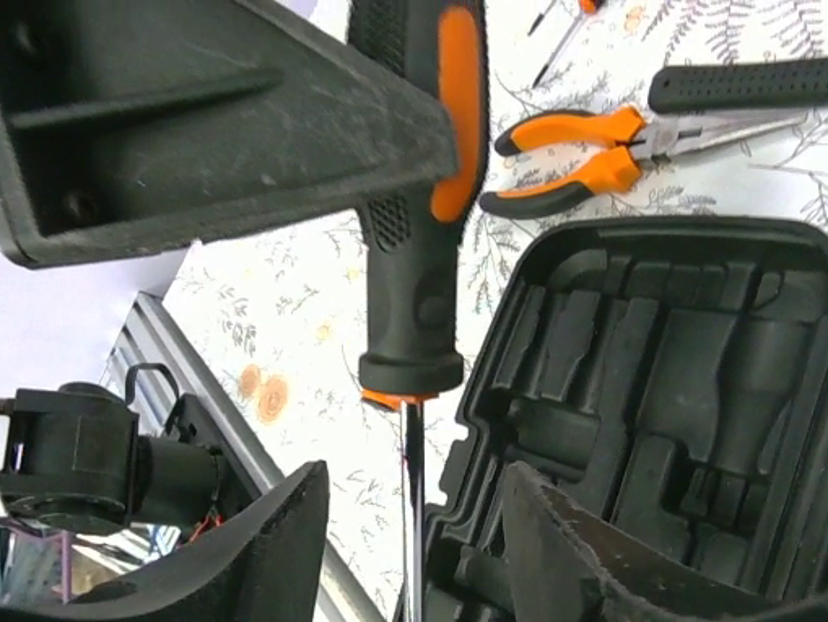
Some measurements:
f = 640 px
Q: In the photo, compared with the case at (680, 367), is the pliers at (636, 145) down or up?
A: up
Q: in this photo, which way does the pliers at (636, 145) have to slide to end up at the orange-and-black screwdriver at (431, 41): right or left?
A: left
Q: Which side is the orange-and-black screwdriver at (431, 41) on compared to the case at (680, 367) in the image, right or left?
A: left
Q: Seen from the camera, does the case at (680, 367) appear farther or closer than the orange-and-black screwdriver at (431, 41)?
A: farther
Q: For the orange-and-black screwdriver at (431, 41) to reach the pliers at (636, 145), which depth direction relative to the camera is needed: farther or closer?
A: farther
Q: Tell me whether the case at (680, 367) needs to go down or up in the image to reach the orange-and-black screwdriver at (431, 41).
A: up
